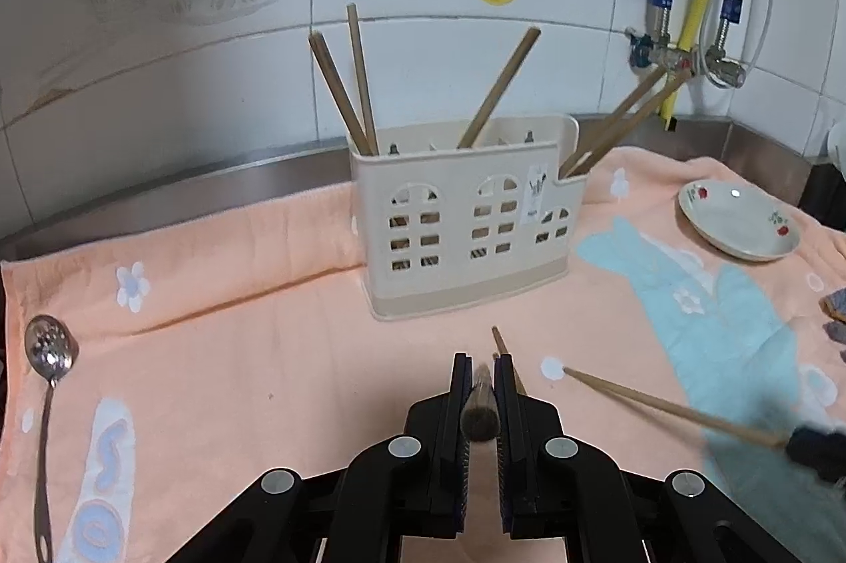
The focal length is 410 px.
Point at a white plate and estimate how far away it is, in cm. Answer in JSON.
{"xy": [739, 223], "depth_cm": 49.7}
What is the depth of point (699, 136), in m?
0.555
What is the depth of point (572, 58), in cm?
41.5
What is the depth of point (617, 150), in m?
0.481
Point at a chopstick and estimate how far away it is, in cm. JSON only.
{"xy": [477, 412], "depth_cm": 9.5}
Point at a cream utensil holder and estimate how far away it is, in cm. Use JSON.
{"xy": [467, 219], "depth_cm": 30.0}
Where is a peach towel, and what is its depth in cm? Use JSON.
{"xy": [212, 338], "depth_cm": 28.9}
